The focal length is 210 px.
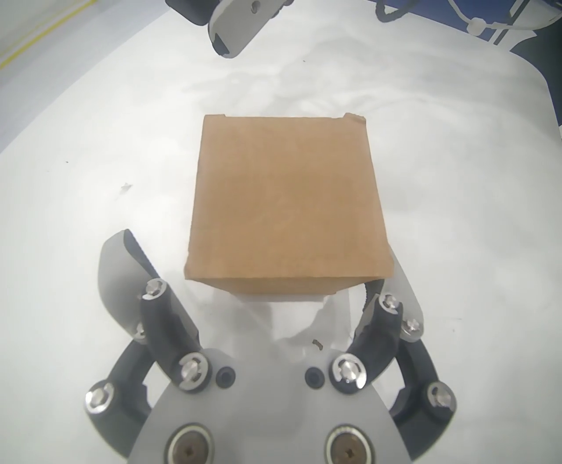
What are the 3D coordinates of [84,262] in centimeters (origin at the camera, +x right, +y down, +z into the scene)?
(-15.2, 2.4, 16.2)

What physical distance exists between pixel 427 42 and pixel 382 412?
1.453 ft

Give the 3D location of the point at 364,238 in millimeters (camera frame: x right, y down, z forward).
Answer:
(36, 3, 81)

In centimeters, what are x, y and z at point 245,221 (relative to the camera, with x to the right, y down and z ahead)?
(-1.1, -0.4, 8.4)

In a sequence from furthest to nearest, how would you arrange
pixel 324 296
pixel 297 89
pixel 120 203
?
1. pixel 297 89
2. pixel 120 203
3. pixel 324 296

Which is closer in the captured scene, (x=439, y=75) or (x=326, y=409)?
(x=326, y=409)

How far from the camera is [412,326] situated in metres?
0.076

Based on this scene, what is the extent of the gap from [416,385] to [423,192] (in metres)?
0.173

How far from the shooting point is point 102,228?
17.3 centimetres

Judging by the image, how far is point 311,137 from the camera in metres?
0.098

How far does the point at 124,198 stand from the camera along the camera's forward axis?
184 millimetres

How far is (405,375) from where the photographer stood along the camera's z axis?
72mm

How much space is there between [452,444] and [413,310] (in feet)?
0.409

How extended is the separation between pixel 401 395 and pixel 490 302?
148 mm

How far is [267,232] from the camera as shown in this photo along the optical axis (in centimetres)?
8.3

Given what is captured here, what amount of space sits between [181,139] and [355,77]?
0.706ft

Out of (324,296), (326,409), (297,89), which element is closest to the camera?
(326,409)

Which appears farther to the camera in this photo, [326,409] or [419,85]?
[419,85]

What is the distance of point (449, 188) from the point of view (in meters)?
0.187

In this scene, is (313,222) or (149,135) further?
(149,135)

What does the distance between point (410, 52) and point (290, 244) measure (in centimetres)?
36.2

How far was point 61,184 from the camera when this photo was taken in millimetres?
190

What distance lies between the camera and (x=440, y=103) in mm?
229
